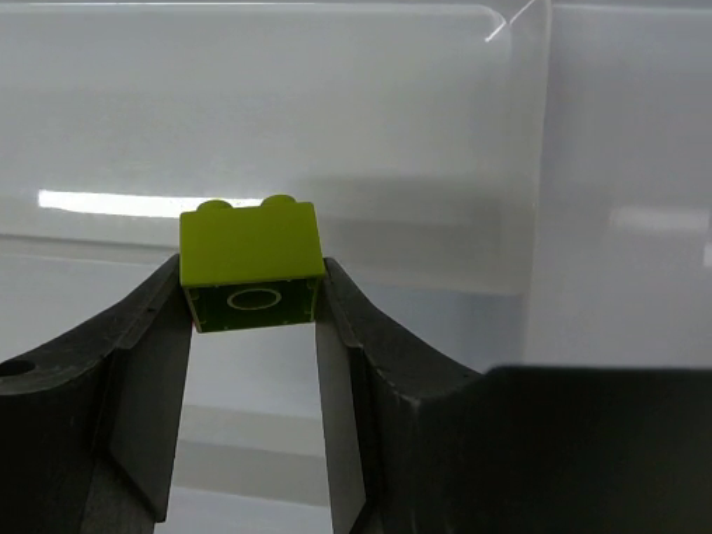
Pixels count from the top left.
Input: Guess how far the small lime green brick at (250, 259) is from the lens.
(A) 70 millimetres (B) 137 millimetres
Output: (B) 137 millimetres
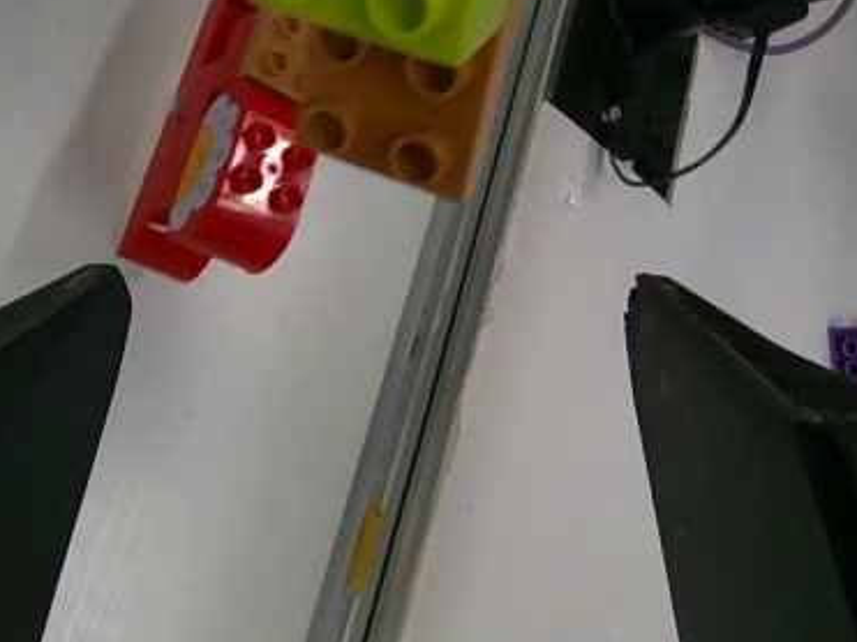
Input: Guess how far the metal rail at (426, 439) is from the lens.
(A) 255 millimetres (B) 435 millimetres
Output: (B) 435 millimetres
